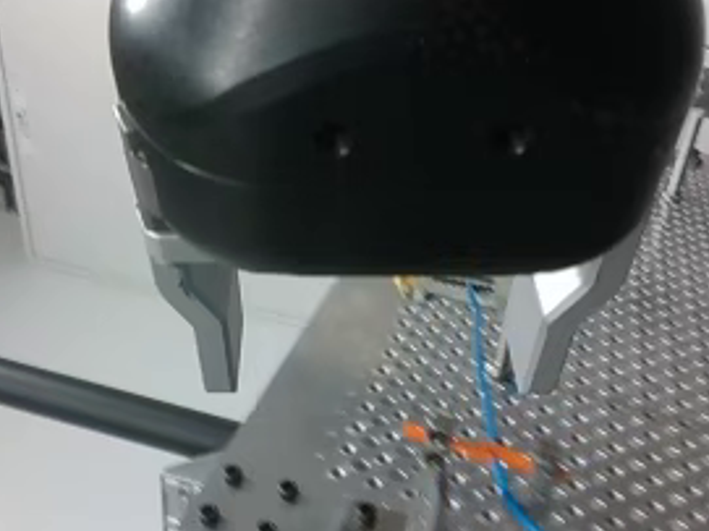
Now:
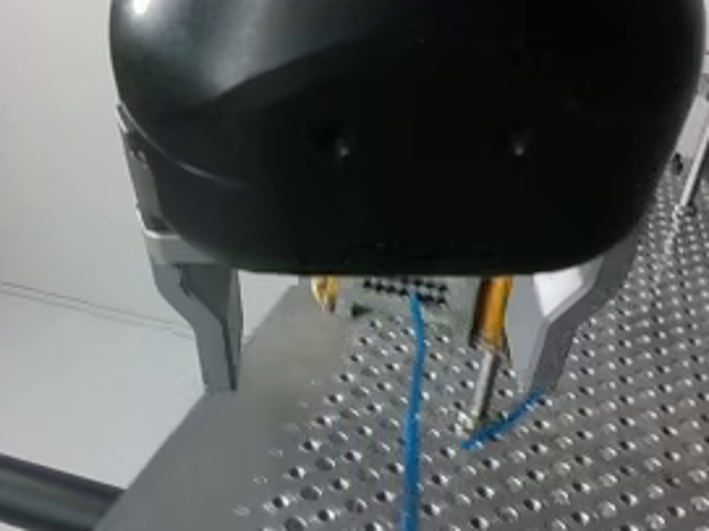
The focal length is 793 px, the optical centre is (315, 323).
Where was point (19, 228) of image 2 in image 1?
[62, 208]
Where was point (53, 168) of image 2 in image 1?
[95, 151]
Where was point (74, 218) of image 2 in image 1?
[114, 198]
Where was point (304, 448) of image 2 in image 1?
[371, 390]
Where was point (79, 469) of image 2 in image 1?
hidden
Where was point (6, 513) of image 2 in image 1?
[148, 439]
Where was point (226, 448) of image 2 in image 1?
[314, 390]
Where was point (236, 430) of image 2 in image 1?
[320, 377]
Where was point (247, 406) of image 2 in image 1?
[325, 360]
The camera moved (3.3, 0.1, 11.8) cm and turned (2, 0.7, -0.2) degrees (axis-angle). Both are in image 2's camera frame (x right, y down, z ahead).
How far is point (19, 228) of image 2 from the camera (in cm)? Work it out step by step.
Same point in image 1: (62, 208)
Lens distortion: small
Without the rotation = (62, 208) rotated by (-2, -0.7, 0.2) degrees = (53, 235)
Shift in x = 53 - 19 = 34 px
Pixels from centre = 53 - 315 = -262 px
Depth = (focal length × move right - pixels from centre × move ahead) / shift = (793 × 3.3 - (-262) × 11.8) / 34 = (2616.9 - (-3091.6)) / 34 = 5708.5 / 34 = 167.9 cm
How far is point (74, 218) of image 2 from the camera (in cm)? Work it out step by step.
Same point in image 1: (114, 198)
Lens distortion: small
Without the rotation = (114, 198) rotated by (-2, -0.7, 0.2) degrees = (105, 225)
Shift in x = 105 - 74 = 31 px
Pixels from centre = 105 - 315 = -210 px
Depth = (focal length × move right - pixels from centre × move ahead) / shift = (793 × 3.3 - (-210) × 11.8) / 31 = (2616.9 - (-2478)) / 31 = 5094.9 / 31 = 164.4 cm
